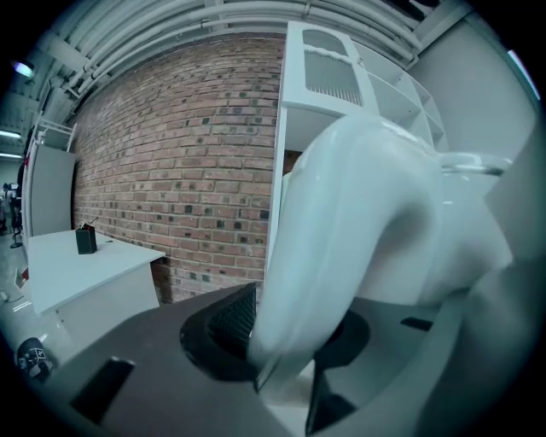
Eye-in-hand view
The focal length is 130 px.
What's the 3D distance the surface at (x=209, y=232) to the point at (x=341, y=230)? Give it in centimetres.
66.5

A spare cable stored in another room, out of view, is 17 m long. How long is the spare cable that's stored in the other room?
The spare cable is 17 m long.

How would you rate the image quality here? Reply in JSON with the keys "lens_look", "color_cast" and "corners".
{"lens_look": "wide fisheye distortion", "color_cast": "cool bluish-green", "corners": "dark"}

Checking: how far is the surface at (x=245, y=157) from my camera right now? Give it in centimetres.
58.7

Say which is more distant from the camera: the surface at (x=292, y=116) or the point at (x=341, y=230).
surface at (x=292, y=116)

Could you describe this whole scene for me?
This is an indoor room seen through a wide-angle lens, with a large smooth white curved object close to the camera, between dark gripper parts. Behind it are a brick wall and a tall white cabinet with open shelves, and pipes run along the ceiling. A white table with a small black container on it stands to the left.

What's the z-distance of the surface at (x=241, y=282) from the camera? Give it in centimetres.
64.0

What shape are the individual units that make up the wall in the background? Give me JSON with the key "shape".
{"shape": "rectangular"}

